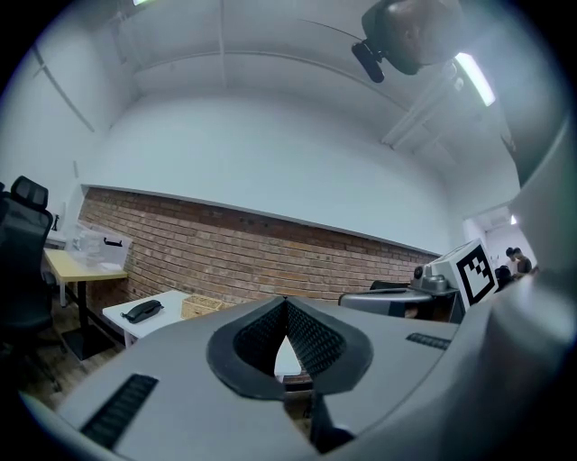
Q1. Find the distance between the point at (299, 122) and the camera.
(a) 72.0 inches (b) 46.0 inches
A1. b

Q2. What's the range from the camera to the point at (350, 128)?
(a) 92.1 inches (b) 164.5 inches (c) 51.5 inches
A2. c

Q3. Give me the depth of the point at (363, 239).
(a) 46.3 inches (b) 23.9 inches
A3. a

Q4. Let me know the depth of the point at (289, 117).
(a) 21.0 inches (b) 45.6 inches (c) 9.6 inches
A4. b

Q5. Can you tell how far the point at (261, 228) is from the camera?
(a) 19.4 inches (b) 174.7 inches (c) 84.0 inches (d) 40.4 inches
A5. d

Q6. what is distance of the point at (311, 226) to the camera
(a) 103.6 inches (b) 43.5 inches (c) 67.1 inches
A6. b

Q7. Tell me the distance from the viewpoint to the point at (217, 115).
(a) 23.9 inches (b) 40.1 inches (c) 14.2 inches (d) 8.5 inches
A7. b

